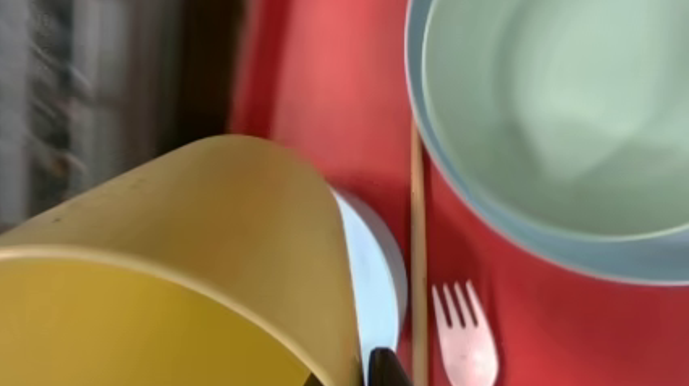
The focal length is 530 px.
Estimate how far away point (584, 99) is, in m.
0.211
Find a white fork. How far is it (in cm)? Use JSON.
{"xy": [468, 356], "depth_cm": 23.9}
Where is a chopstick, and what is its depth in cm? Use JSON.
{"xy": [418, 204], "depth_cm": 24.4}
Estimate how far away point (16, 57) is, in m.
0.209
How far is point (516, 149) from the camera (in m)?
0.223
